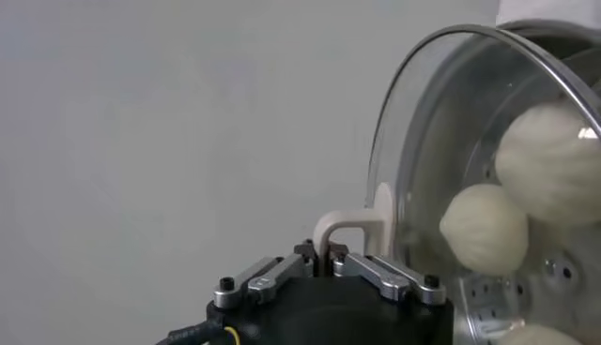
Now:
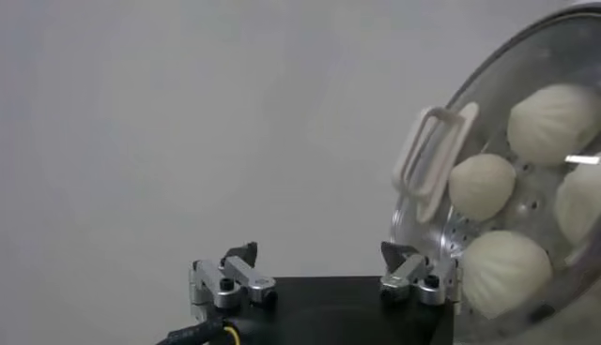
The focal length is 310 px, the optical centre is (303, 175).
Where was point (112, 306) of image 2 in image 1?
out of view
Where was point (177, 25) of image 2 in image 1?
[80, 115]
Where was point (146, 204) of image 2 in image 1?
[141, 310]
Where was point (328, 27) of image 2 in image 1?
[245, 46]
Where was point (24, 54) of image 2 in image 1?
out of view
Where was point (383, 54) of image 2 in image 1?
[321, 51]
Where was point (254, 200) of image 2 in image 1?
[245, 265]
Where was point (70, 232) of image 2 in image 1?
out of view
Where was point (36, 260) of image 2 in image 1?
out of view
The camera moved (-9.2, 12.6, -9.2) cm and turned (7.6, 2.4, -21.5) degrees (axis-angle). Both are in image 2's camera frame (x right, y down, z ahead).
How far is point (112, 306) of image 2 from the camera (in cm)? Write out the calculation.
In image 1: out of view, so can't triangulate
Estimated depth ≈ 60.8 cm
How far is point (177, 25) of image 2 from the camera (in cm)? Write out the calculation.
In image 1: (80, 115)
Lens distortion: small
Corrected for the turn = (80, 115) rotated by (-7.6, -2.4, 21.5) degrees = (98, 76)
Parallax in x = 98 - 177 = -79 px
Pixels from centre = 98 - 303 = -205 px
Depth = (focal length · move right - pixels from centre · move ahead) / parallax = (310 · (-9.2) - (-205) · (-9.2)) / (-79) = (-2852 - 1886) / (-79) = -4738 / (-79) = 60.0 cm
